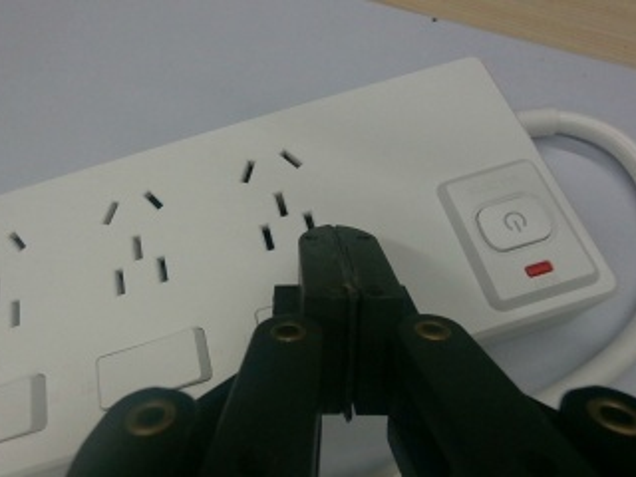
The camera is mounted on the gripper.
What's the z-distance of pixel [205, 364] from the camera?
Somewhere near 10.9 centimetres.
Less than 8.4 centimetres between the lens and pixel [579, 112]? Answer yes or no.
No.
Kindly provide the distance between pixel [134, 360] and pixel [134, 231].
I get 3.8 centimetres.
